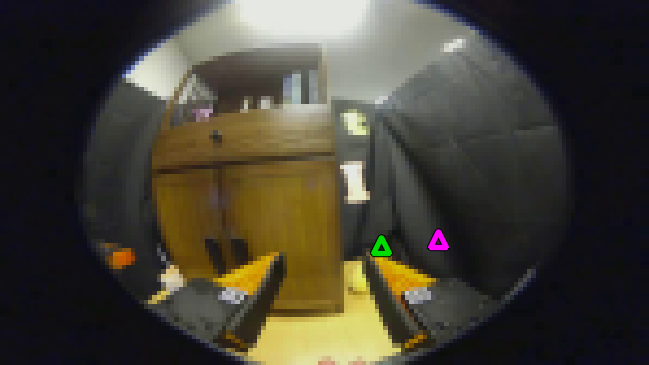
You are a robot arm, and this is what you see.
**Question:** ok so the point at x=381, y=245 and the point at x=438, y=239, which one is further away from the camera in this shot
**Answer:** Of the point at x=381, y=245 and the point at x=438, y=239, the more remote from the camera is the point at x=381, y=245.

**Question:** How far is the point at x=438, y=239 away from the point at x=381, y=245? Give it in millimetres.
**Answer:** The Euclidean distance from the point at x=438, y=239 to the point at x=381, y=245 measures 433 millimetres.

